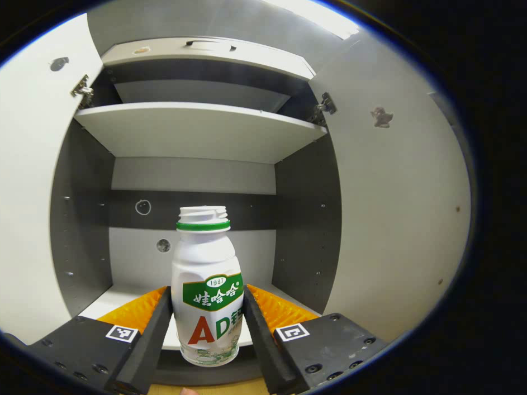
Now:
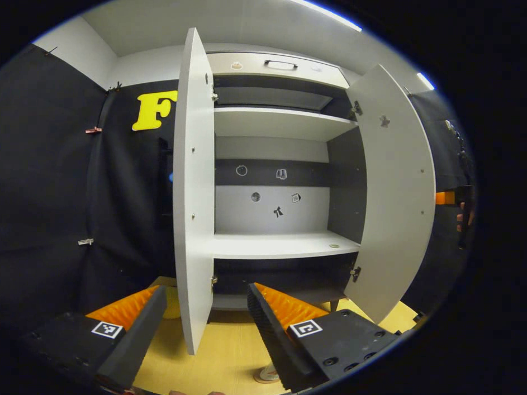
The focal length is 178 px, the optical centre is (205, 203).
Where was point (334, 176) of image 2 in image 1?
[283, 213]
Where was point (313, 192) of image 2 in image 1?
[251, 238]
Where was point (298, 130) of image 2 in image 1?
[229, 144]
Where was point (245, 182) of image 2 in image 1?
[148, 224]
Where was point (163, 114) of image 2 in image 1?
hidden
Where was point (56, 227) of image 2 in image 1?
out of view
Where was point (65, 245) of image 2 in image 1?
out of view
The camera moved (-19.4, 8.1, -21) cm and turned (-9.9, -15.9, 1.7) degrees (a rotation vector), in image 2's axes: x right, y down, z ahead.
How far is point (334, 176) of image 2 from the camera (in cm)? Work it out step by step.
In image 1: (283, 213)
Lens distortion: too large to triangulate
Depth by eye ≈ 61.7 cm
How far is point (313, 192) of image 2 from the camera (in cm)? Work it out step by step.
In image 1: (251, 238)
Lens distortion: too large to triangulate
Depth by eye ≈ 68.5 cm
